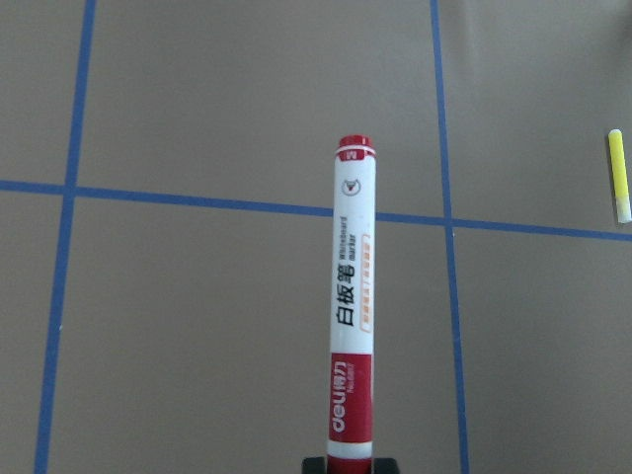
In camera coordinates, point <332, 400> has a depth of 15.9 cm.
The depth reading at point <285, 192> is 50.4 cm.
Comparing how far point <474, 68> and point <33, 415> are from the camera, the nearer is point <33, 415>.
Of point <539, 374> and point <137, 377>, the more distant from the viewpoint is point <539, 374>.
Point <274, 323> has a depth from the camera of 47.0 cm.
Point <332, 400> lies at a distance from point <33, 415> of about 35.0 cm.
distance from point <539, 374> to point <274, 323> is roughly 33.7 cm
